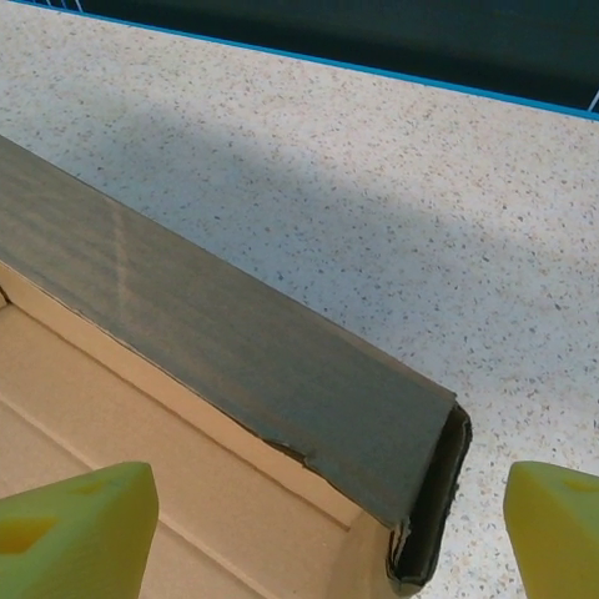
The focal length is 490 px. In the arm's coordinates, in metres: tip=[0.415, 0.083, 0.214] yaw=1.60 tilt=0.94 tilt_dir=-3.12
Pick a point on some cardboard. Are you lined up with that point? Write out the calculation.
Cardboard: at (105, 386)
Where the gripper would land if it went straight down: (327, 532)
Error right in the image ≈ -0.137 m
Error up in the image ≈ 0.083 m
Image right, in the arm's axes = (cos(yaw), sin(yaw)) = (cos(1.60), sin(1.60)) = (-0.029, 1.000)
Image up, in the arm's axes = (-sin(yaw), cos(yaw)) = (-1.000, -0.029)
Move = error right × image right + error up × image up = -0.137 × (-0.029, 1.000) + 0.083 × (-1.000, -0.029) = (-0.079, -0.139) m
New position = tip + move = (0.415, 0.083) + (-0.079, -0.139) = (0.336, -0.056) m
Distance to move = √((-0.079)² + (-0.139)²) = 0.160 m
Lined up (within 0.02 m)? 0.160 ≥ 0.02, so no
